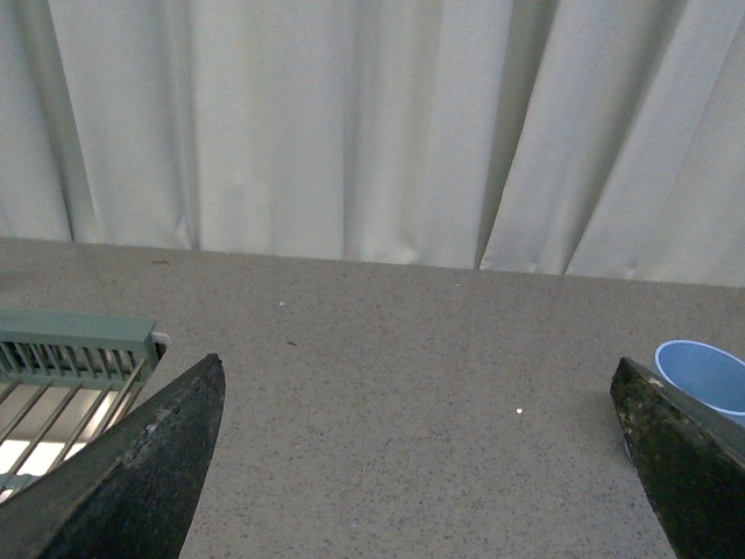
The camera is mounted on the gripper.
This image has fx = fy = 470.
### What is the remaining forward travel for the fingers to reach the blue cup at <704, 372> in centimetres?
22.8 cm.

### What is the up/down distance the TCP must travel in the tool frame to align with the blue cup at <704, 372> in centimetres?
Down 19.5 cm.

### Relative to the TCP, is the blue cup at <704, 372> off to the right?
Yes.

